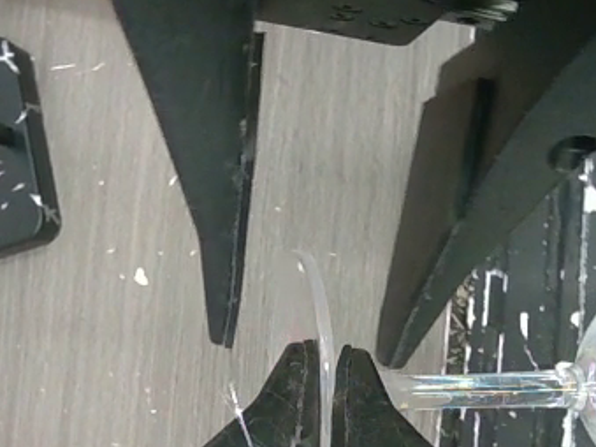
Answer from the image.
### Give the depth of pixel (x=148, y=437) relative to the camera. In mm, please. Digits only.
415

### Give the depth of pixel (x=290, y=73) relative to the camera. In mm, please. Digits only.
429

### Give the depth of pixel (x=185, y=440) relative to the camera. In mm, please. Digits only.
408

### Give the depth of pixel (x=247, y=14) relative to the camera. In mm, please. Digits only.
96

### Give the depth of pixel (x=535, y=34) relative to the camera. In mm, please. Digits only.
113

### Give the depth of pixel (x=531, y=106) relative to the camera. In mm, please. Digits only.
108

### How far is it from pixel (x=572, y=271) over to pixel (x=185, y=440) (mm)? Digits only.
244

